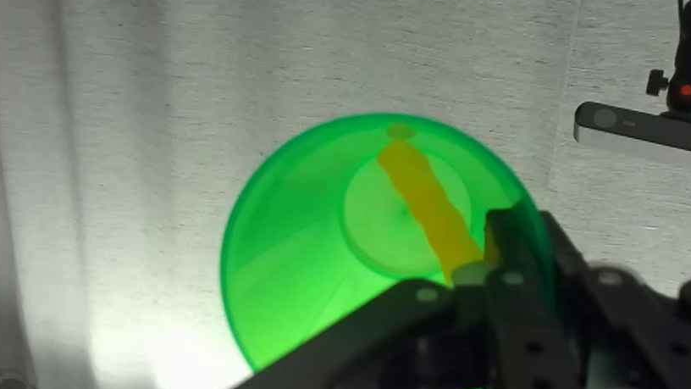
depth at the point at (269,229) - 18.6 cm
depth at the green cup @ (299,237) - 19.3 cm
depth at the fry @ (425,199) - 18.4 cm
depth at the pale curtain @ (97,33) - 130.5 cm
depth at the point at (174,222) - 139.1 cm
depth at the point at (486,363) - 12.0 cm
